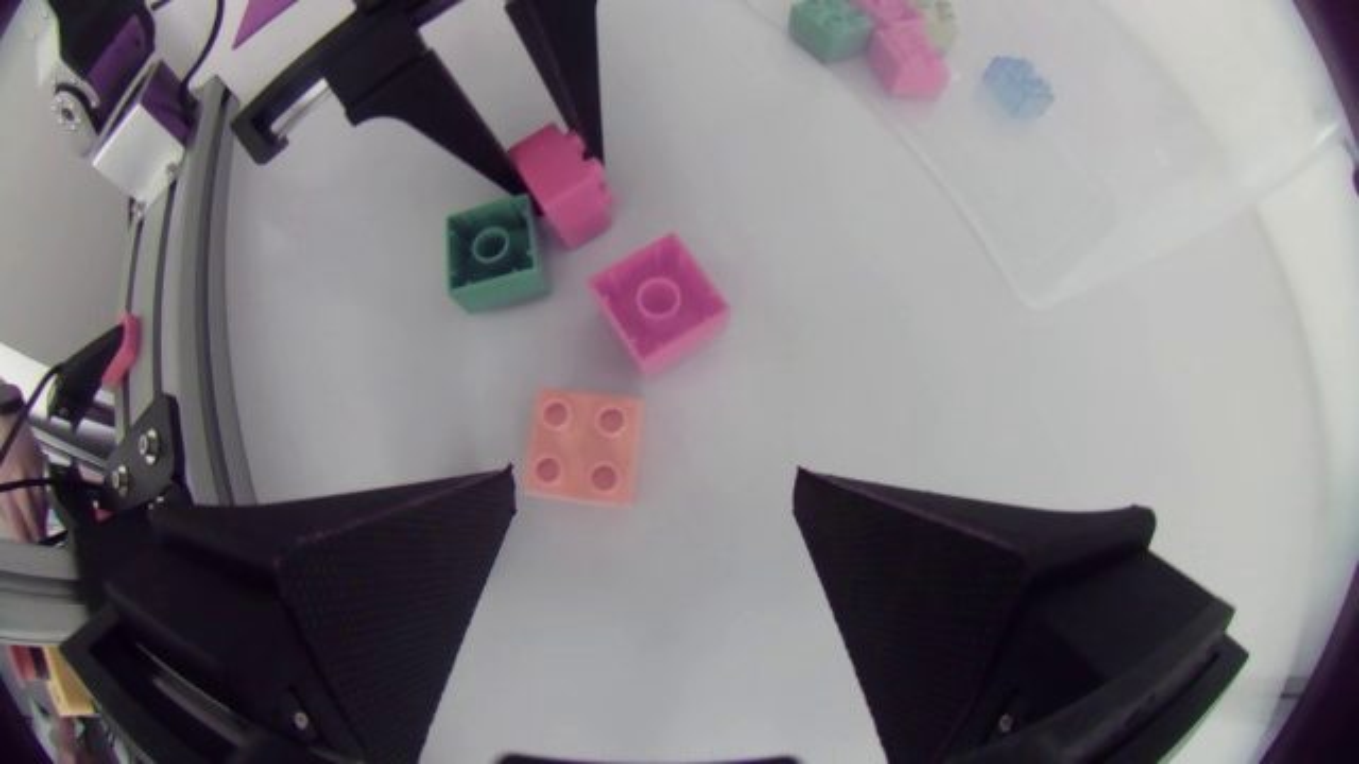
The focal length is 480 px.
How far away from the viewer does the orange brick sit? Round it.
5 inches
